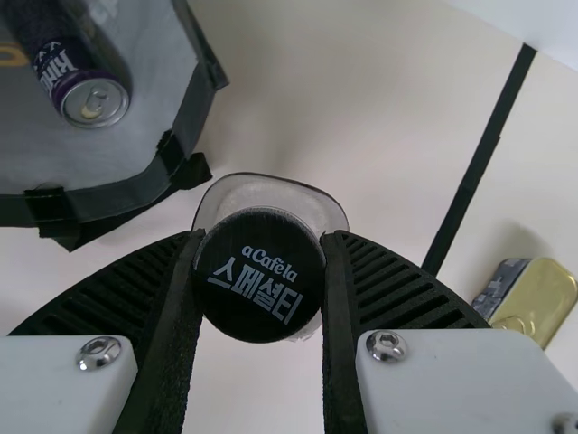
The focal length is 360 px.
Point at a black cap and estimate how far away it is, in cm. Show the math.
Pixel: (259, 262)
Edge pixels: (259, 208), (259, 342)
Size in pixels = 342 − 208 = 134 px
True size ≈ 3.8 cm
Depth = focal length × true size / size in pixels = 360 × 3.8 / 134 = 10.2 cm
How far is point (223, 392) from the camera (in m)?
0.342
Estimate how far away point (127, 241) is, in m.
0.350
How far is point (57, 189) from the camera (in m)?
0.286
